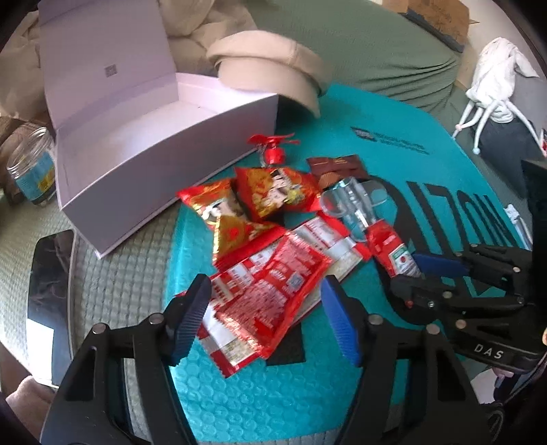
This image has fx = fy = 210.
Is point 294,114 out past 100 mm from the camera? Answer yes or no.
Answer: yes
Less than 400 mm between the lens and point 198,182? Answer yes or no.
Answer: yes
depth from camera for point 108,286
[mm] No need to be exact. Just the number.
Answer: 117
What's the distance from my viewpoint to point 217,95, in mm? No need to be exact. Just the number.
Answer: 246
